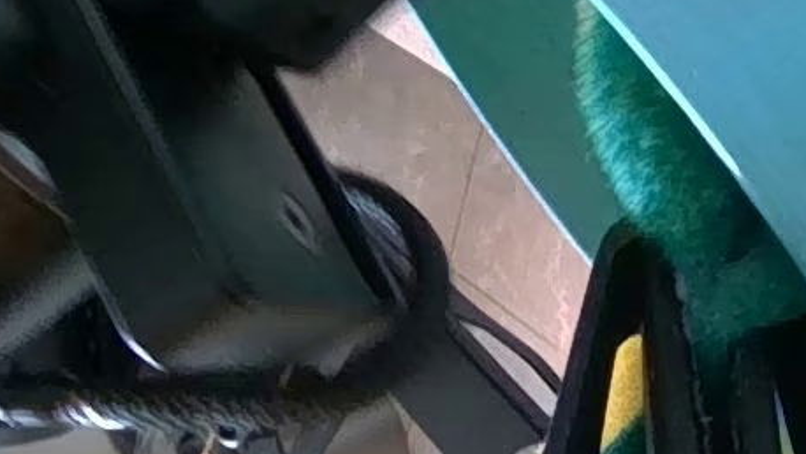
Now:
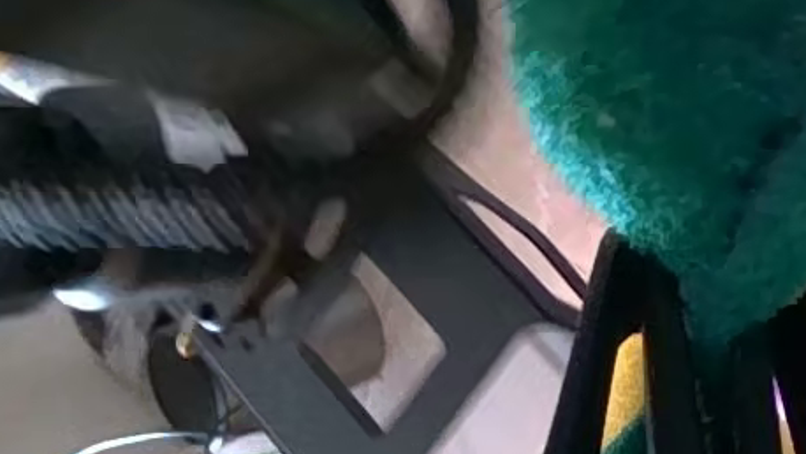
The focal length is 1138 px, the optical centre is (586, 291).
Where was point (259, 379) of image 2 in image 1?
out of view
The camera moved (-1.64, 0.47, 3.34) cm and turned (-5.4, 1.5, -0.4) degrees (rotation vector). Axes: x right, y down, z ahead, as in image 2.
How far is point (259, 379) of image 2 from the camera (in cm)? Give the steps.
Match in image 1: out of view, so can't triangulate
Depth: about 51.4 cm
